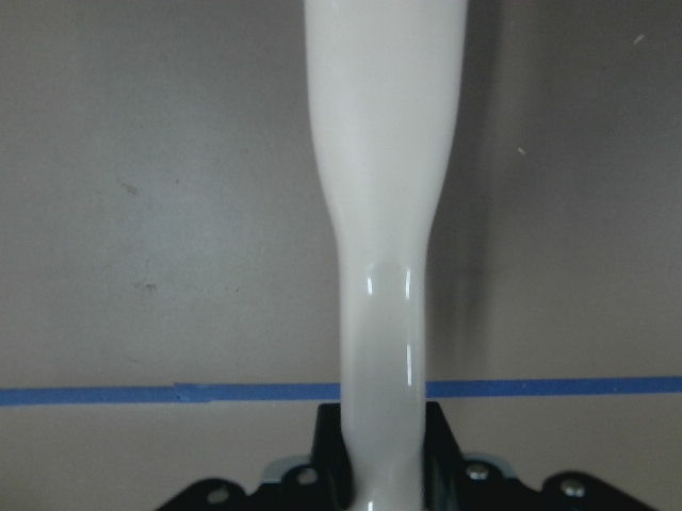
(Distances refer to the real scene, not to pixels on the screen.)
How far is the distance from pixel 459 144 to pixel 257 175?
85 millimetres

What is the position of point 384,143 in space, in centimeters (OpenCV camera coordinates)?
(1.0, -3.0, 13.5)

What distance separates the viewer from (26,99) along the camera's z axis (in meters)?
0.192

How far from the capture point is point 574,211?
21.4cm

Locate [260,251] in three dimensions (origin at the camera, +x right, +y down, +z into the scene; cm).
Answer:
(-3.8, 0.0, 21.6)

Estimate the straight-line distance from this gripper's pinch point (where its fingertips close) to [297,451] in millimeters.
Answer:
109

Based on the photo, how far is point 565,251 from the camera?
0.723ft

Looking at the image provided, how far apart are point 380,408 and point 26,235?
0.171 metres

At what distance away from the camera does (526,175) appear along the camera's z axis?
8.20 inches

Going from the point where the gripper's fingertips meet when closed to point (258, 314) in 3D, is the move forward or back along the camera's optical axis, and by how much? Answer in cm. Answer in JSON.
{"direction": "forward", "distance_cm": 6.7}

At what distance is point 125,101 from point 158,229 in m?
0.053

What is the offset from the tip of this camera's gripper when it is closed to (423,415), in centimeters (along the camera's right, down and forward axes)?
(1.1, -1.2, -1.6)

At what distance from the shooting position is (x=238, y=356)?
0.233 meters

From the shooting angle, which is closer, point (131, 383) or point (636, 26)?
point (636, 26)

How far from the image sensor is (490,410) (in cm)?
24.8

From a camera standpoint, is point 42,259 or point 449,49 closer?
point 449,49

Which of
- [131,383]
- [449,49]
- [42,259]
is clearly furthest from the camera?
[131,383]

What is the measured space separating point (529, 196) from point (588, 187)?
0.085 ft

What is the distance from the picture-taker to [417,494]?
141mm

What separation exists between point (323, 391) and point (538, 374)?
0.106m

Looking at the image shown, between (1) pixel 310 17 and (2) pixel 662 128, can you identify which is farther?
(2) pixel 662 128

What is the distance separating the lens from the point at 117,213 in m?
0.208

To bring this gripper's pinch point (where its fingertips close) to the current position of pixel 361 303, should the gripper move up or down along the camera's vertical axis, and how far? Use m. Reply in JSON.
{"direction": "up", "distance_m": 0.045}

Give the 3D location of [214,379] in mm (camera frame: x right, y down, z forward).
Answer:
(-64, 61, 237)

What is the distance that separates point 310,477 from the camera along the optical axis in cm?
11.1

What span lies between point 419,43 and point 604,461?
24.4 cm

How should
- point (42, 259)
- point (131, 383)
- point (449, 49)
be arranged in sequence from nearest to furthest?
point (449, 49)
point (42, 259)
point (131, 383)
